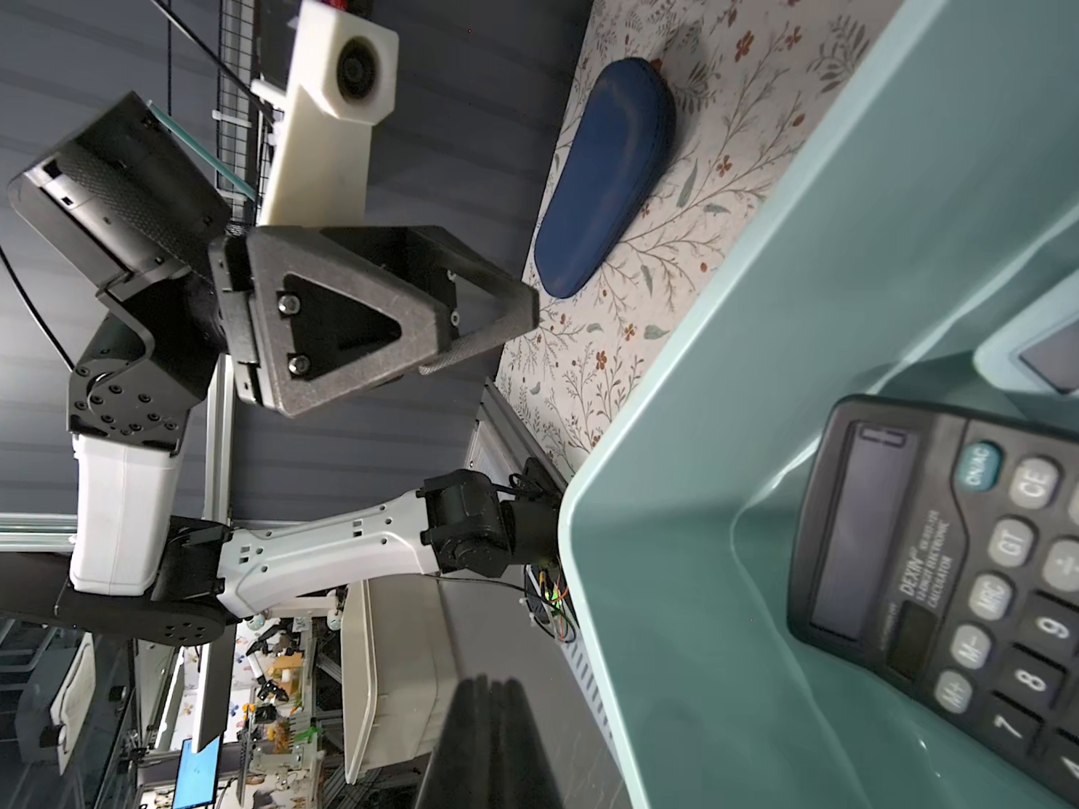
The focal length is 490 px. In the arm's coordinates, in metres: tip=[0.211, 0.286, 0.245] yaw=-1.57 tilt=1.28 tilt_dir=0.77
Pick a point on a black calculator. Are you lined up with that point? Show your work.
Black calculator: pixel (1027, 603)
Where the gripper would land, going straight down: (1032, 657)
Error right in the picture ≈ 0.005 m
Error up in the picture ≈ 0.017 m
Picture right, in the arm's axes = (cos(yaw), sin(yaw)) = (cos(-1.57), sin(-1.57)) = (0.001, -1.000)
Picture up, in the arm's axes = (-sin(yaw), cos(yaw)) = (1.000, 0.001)
Move = error right × picture right + error up × picture up = 0.005 × (0.001, -1.000) + 0.017 × (1.000, 0.001) = (0.017, -0.005) m
Goal = tip + move = (0.211, 0.286) + (0.017, -0.005) = (0.228, 0.281) m
Length of the move = √(0.017² + (-0.005)²) = 0.018 m
Lined up (within 0.02 m)? 0.018 < 0.02, so yes
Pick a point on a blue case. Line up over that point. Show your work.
Blue case: pixel (604, 172)
Where the gripper would land, going straight down: (1032, 657)
Error right in the picture ≈ -0.193 m
Error up in the picture ≈ 0.349 m
Picture right, in the arm's axes = (cos(yaw), sin(yaw)) = (cos(-1.57), sin(-1.57)) = (0.001, -1.000)
Picture up, in the arm's axes = (-sin(yaw), cos(yaw)) = (1.000, 0.001)
Move = error right × picture right + error up × picture up = -0.193 × (0.001, -1.000) + 0.349 × (1.000, 0.001) = (0.349, 0.193) m
Goal = tip + move = (0.211, 0.286) + (0.349, 0.193) = (0.560, 0.479) m
Length of the move = √(0.349² + 0.193²) = 0.399 m
Lined up before the move (within 0.02 m)? 0.399 ≥ 0.02, so no
